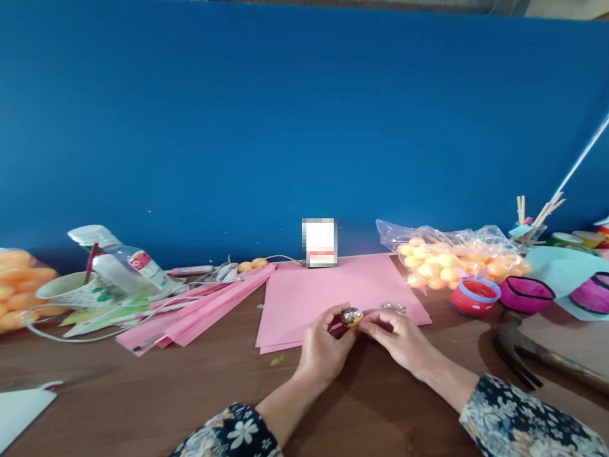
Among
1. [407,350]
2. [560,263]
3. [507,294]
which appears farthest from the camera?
[560,263]

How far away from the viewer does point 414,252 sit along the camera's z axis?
0.431 metres

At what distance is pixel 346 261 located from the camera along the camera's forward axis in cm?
52.3

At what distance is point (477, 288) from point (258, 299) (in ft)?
1.456

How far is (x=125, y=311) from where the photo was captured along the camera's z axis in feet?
1.484

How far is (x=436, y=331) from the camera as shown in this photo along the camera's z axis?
30.4 centimetres

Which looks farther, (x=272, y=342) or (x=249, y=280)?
(x=249, y=280)

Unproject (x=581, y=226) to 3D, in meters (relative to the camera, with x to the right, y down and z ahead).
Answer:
(0.814, -0.008, 0.443)

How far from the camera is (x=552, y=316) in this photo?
284 millimetres

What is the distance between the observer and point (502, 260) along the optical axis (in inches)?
14.04

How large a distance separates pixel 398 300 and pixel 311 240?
0.253 meters

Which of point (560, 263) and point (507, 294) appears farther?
point (560, 263)

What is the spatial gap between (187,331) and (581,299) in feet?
2.359

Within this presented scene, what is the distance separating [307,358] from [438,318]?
251 mm

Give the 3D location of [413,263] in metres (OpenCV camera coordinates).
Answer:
(0.263, 0.113, 0.439)

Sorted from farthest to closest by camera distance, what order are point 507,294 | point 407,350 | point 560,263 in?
point 560,263
point 507,294
point 407,350

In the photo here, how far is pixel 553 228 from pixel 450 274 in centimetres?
45.3

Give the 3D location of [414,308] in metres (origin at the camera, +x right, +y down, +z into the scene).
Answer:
(0.211, 0.206, 0.349)

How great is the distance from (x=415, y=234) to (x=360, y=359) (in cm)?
32.7

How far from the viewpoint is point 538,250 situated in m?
0.421

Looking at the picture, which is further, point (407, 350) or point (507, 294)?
point (507, 294)

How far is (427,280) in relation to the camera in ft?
1.239

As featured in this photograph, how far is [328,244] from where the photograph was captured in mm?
493
